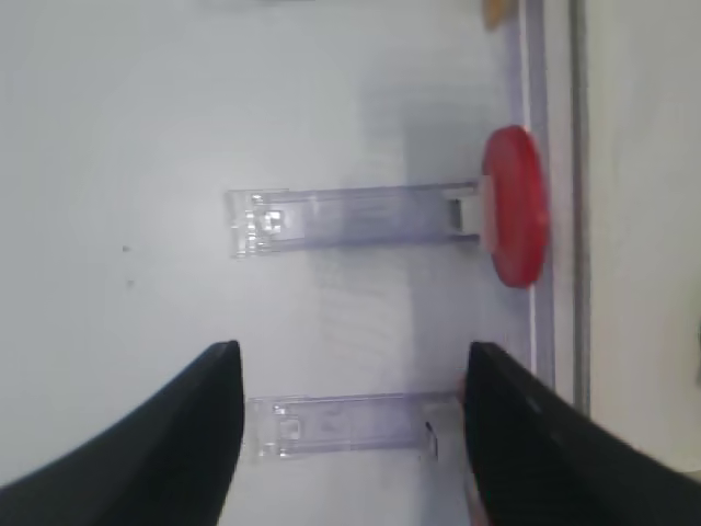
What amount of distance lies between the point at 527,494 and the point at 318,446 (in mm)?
269

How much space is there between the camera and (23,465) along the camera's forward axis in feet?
1.088

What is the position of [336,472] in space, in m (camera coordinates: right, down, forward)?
(-0.009, 0.146, 0.337)

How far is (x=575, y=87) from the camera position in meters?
0.305

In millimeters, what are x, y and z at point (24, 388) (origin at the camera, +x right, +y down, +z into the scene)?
(-197, 90, 325)

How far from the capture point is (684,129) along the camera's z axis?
316mm

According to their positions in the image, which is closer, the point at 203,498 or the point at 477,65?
the point at 203,498

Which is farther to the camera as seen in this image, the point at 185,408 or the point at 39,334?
the point at 39,334

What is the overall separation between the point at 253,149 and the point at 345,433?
18.1 cm

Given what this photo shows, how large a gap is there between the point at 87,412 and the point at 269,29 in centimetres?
25.2

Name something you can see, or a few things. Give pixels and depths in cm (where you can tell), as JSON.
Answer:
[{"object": "clear rack", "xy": [351, 427]}, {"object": "tomato slice", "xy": [515, 219], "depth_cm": 25.2}]

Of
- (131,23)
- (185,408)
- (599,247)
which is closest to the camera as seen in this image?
(185,408)

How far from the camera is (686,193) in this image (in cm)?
32.0

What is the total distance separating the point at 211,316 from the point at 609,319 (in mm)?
242

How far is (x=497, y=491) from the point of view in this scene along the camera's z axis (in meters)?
0.099

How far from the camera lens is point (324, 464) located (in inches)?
13.22

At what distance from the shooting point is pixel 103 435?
0.080 m

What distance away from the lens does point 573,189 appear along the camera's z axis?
314mm
